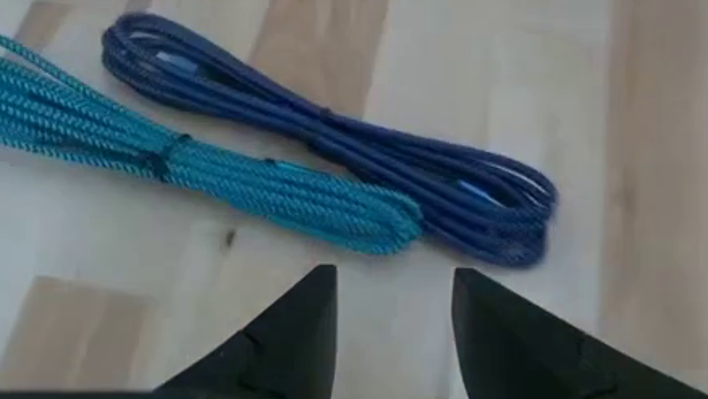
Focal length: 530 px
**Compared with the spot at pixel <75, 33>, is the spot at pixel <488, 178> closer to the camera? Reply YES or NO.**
YES.

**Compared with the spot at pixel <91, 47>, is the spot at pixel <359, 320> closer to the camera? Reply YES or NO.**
YES.

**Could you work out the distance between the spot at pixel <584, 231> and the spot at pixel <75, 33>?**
19.3cm.

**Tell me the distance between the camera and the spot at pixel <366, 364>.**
15.5cm.

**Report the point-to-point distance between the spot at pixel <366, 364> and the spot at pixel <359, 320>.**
1.3cm.

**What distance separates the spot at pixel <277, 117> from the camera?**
17.0cm.

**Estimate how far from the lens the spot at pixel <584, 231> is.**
17.2cm.

